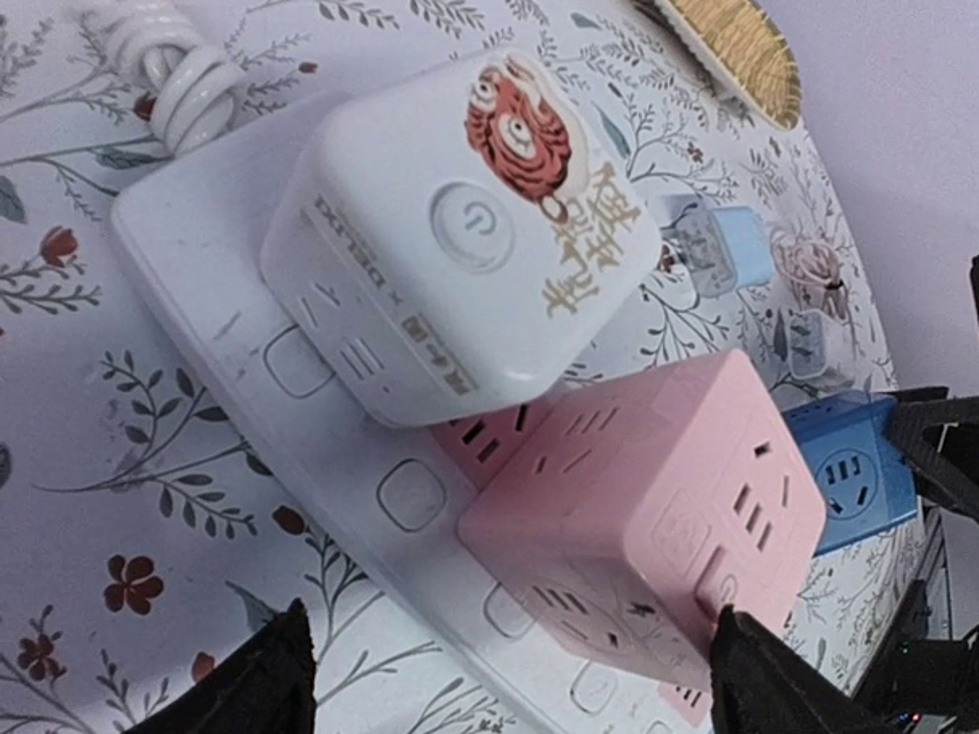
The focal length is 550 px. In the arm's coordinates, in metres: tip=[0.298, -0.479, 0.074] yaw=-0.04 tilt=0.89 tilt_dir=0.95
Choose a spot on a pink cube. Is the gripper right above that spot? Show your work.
Pink cube: pixel (645, 521)
Going straight down, the gripper lands at: (423, 614)
Offset right in the picture ~ 0.014 m
Offset up in the picture ~ 0.024 m
Picture right, in the arm's axes = (cos(yaw), sin(yaw)) = (cos(-0.04), sin(-0.04)) = (0.999, -0.040)
Picture up, in the arm's axes = (-sin(yaw), cos(yaw)) = (0.040, 0.999)
Move = offset right * picture right + offset up * picture up = 0.014 * (0.999, -0.040) + 0.024 * (0.040, 0.999) = (0.015, 0.023) m
New position = tip + move = (0.298, -0.479) + (0.015, 0.023) = (0.313, -0.456) m
Length of the move = sqrt(0.015**2 + 0.023**2) = 0.027 m
Lined up (within 0.02 m)? 0.027 >= 0.02, so no
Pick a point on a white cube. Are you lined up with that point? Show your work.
White cube: pixel (460, 231)
Going straight down, the gripper lands at: (423, 614)
Offset right in the picture ~ -0.025 m (measured parallel to the ground, though from here the point appears right of the landing spot)
Offset up in the picture ~ 0.066 m
Picture right, in the arm's axes = (cos(yaw), sin(yaw)) = (cos(-0.04), sin(-0.04)) = (0.999, -0.040)
Picture up, in the arm's axes = (-sin(yaw), cos(yaw)) = (0.040, 0.999)
Move = offset right * picture right + offset up * picture up = -0.025 * (0.999, -0.040) + 0.066 * (0.040, 0.999) = (-0.022, 0.067) m
New position = tip + move = (0.298, -0.479) + (-0.022, 0.067) = (0.276, -0.412) m
Length of the move = sqrt((-0.022)**2 + 0.067**2) = 0.071 m
Lined up (within 0.02 m)? 0.071 >= 0.02, so no
